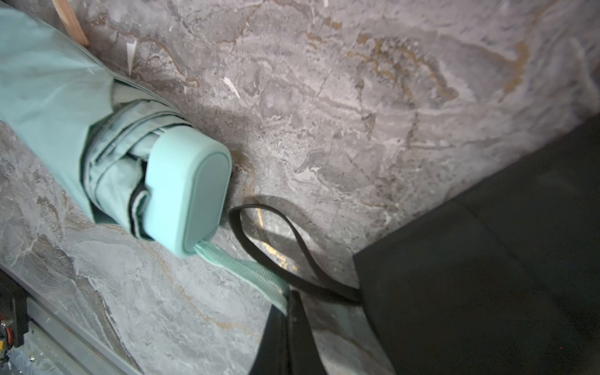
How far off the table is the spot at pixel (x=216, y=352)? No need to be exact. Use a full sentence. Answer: Measured up from the table, the spot at pixel (x=216, y=352) is at 0 cm.
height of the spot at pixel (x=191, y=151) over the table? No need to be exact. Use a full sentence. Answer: The spot at pixel (x=191, y=151) is 3 cm above the table.
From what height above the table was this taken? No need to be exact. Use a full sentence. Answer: The lens's height over the table is 9 cm.
